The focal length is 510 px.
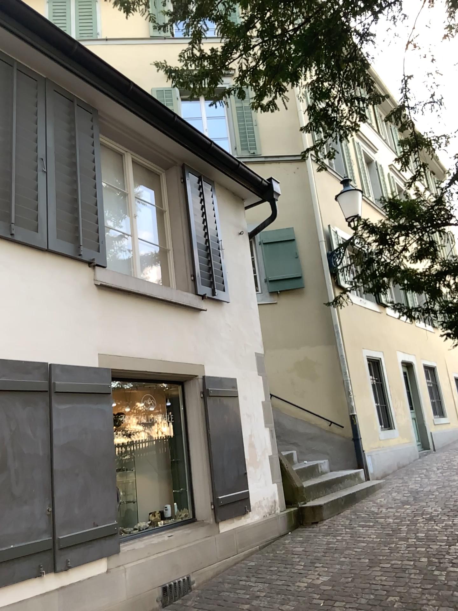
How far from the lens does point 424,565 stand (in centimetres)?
441

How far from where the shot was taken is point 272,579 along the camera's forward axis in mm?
4480

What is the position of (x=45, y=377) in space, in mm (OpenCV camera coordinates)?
(-1349, 535, 3744)

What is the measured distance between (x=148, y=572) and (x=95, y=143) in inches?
151

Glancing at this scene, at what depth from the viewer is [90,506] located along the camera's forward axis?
12.5 feet

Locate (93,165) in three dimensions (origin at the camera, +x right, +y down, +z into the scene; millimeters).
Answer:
(-1280, -1300, 4789)

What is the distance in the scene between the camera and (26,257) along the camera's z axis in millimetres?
3928

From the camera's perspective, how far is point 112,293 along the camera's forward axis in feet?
15.2

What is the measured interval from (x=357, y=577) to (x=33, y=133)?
15.0 feet

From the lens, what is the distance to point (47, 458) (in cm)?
362

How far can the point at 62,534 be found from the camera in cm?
356

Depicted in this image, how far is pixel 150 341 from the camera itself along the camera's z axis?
495cm

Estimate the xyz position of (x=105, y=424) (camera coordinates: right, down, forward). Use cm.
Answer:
(-101, 97, 412)

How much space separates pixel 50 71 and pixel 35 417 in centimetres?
294

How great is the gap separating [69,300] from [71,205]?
0.87 metres

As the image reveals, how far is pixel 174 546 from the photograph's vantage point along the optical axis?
451 cm
